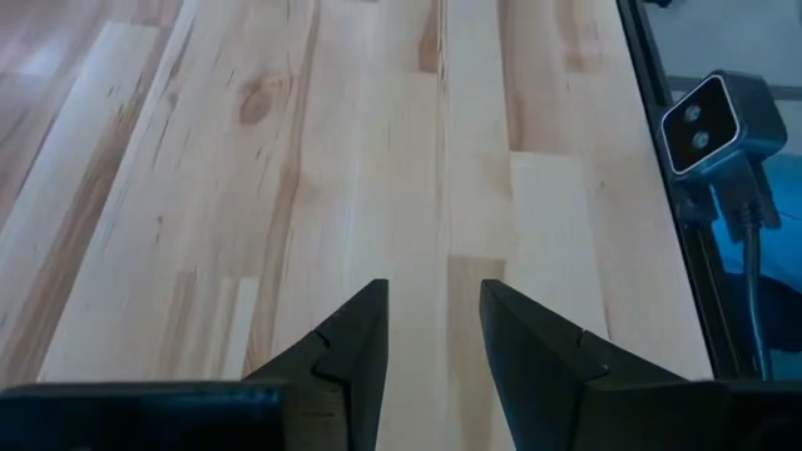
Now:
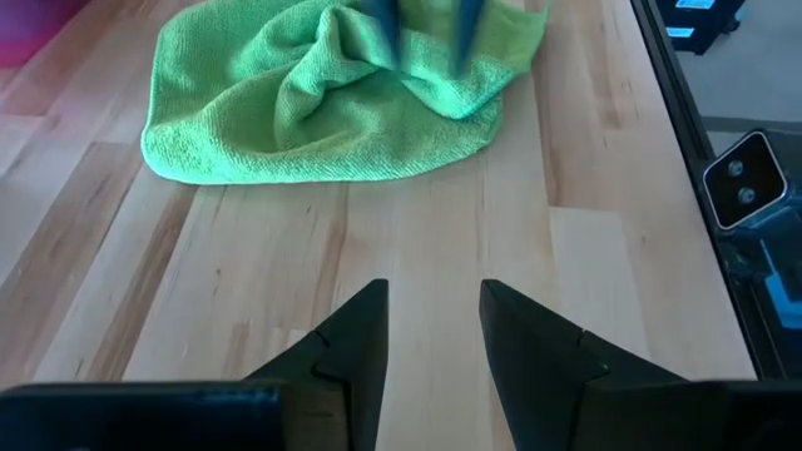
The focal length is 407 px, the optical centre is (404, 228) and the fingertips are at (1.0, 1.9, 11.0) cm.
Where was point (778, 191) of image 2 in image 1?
[731, 134]
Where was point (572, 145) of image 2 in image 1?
[534, 88]
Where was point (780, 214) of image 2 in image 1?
[730, 158]
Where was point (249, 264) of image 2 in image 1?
[194, 211]
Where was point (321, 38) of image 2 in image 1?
out of view
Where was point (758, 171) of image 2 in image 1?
[714, 115]
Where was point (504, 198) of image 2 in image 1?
[465, 142]
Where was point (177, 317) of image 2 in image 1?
[114, 268]
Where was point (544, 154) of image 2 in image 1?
[507, 99]
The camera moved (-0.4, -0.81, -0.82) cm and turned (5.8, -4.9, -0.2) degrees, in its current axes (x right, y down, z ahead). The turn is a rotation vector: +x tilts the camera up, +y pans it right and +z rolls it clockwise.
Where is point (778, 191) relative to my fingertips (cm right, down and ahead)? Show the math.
Same point in image 1: (731, 134)
Lens distortion: small
Without the rotation = (731, 134) rotated by (-5.8, 4.9, 0.2) degrees = (786, 172)
Shift in y = 172 - 191 = -19 px
Pixels from centre = 172 - 228 = -56 px
Depth = (focal length × move down - pixels from centre × move ahead) / shift = (407 × (-0.81) - (-56) × (-0.82)) / (-19) = (-329.67 - 45.92) / (-19) = -375.59 / (-19) = 19.8 cm
Right of the camera ≈ 18.5 cm
Down from the camera ≈ -1.9 cm
Offset = (right, down, depth) - fingertips = (18.5, -1.9, 19.8) - (1.0, 1.9, 11.0) = (17.5, -3.8, 8.8) cm
Would the fingertips close on that exact spot? no
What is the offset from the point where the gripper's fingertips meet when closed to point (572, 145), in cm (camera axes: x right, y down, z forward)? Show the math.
Same point in image 1: (534, 88)
Lens distortion: small, but the point shifts too little to triangulate reliably
Depth by eye ≈ 27.3 cm
Right of the camera = (x - centre x) × depth / focal length = (572 - 404) × 27.3 / 407 = 11.3 cm
Down from the camera = (y - centre y) × depth / focal length = (145 - 228) × 27.3 / 407 = -5.6 cm
Offset = (right, down, depth) - fingertips = (11.3, -5.6, 27.3) - (1.0, 1.9, 11.0) = (10.3, -7.5, 16.3) cm
Would the fingertips close on that exact spot? no
